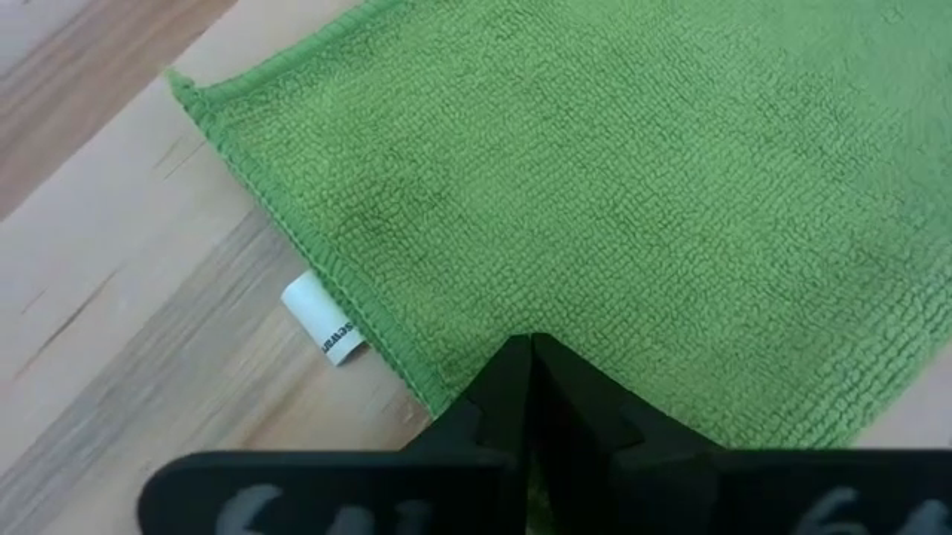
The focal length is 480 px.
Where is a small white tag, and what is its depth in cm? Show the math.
Position in the image: (325, 320)
Edges: (293, 280), (350, 354)
Size in the image = sqrt((350 - 293)^2 + (354 - 280)^2) = 93 px
Physical size ≈ 2.2 cm
Depth = focal length * physical size / size in the image = 480 * 2.2 / 93 = 11.4 cm
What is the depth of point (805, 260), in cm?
11.5
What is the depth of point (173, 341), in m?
0.108
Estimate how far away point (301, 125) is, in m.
0.116
